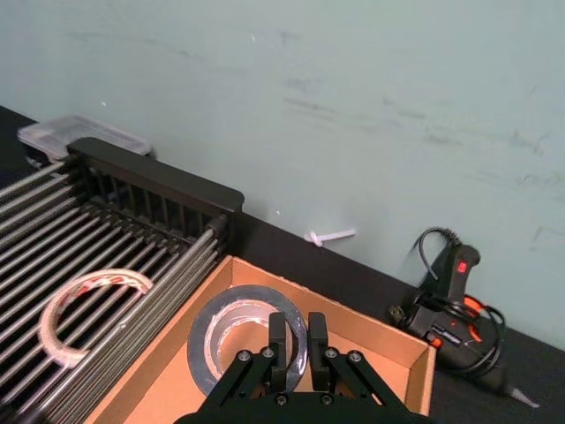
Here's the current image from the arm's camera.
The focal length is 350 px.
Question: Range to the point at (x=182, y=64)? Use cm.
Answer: 39.1 centimetres.

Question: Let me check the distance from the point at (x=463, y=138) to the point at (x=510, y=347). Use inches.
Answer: 8.3 inches.

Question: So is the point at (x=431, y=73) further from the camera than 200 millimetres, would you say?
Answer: Yes.

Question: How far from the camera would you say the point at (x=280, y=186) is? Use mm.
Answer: 418 millimetres.

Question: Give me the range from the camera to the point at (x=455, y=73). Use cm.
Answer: 27.0 centimetres.

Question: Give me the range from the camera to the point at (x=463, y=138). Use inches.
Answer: 11.5 inches.

